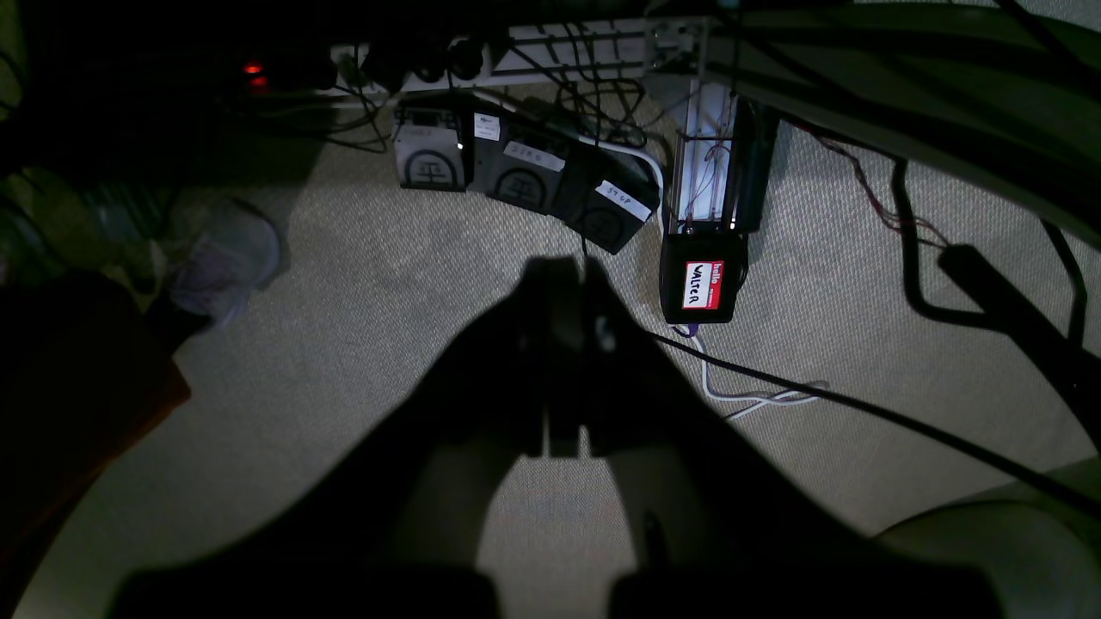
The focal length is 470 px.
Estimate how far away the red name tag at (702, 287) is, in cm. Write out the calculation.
Actual size ≈ 6.7 cm
Endpoints: (701, 308), (705, 261)
Apparent size = √((705 - 701)² + (308 - 261)²) = 47 px
Distance = focal length × actual size / apparent size = 470 × 6.7 / 47 = 67.0 cm
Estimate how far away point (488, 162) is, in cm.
61.3
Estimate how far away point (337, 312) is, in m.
0.797
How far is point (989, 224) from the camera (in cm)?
73.6
